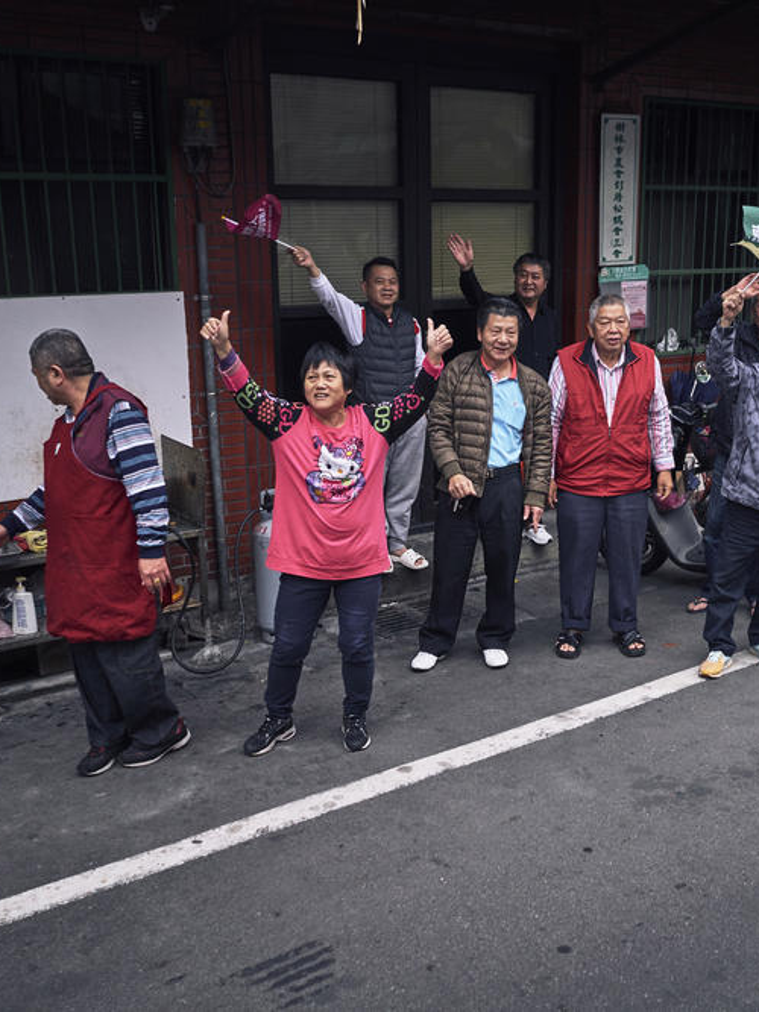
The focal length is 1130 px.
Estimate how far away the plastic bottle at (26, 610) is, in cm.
545.7
